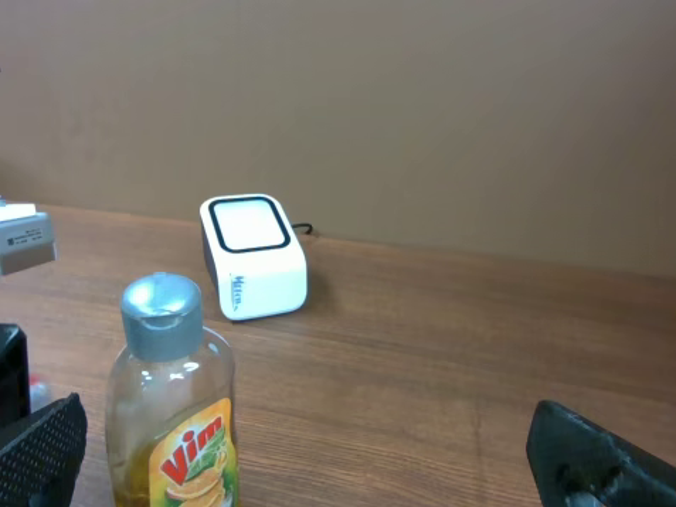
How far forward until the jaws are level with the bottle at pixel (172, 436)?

69 mm

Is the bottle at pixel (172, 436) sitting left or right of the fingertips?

left

